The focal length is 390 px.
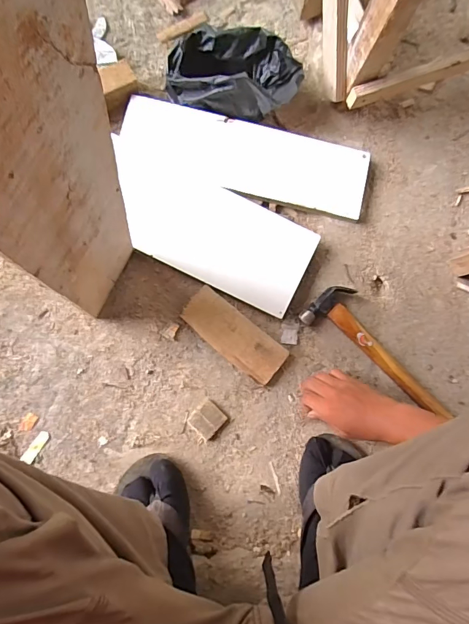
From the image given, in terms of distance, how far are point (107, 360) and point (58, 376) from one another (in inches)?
2.93

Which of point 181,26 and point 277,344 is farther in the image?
point 181,26

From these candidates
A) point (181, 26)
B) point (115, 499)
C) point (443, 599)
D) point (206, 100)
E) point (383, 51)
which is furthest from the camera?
point (181, 26)

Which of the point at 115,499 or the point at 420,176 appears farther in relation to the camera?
the point at 420,176

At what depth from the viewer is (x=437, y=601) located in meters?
0.24

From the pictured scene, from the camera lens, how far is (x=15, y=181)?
20.8 centimetres

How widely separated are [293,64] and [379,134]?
188 millimetres

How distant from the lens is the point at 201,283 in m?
0.61

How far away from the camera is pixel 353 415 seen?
0.53 meters

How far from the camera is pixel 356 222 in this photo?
653 millimetres

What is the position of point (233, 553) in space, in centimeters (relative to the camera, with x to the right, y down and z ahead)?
(-0.1, 34.3, 55.8)

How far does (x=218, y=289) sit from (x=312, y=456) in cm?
28.5

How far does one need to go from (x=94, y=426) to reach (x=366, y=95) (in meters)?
0.66

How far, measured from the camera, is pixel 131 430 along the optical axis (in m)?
0.59

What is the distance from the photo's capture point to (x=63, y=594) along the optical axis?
23.1 cm

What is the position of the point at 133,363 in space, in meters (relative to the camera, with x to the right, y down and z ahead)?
(-0.154, 0.078, 0.599)

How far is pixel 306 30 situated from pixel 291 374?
0.62 m

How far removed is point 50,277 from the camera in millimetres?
326

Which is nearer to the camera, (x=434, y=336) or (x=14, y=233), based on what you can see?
(x=14, y=233)

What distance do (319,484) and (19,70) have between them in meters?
0.49

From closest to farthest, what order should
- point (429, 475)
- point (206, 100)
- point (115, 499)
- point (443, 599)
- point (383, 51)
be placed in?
point (443, 599)
point (429, 475)
point (115, 499)
point (383, 51)
point (206, 100)

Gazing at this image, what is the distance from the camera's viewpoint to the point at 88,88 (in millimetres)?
235

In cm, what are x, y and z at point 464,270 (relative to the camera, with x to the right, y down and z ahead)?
(37.5, -6.9, 64.1)
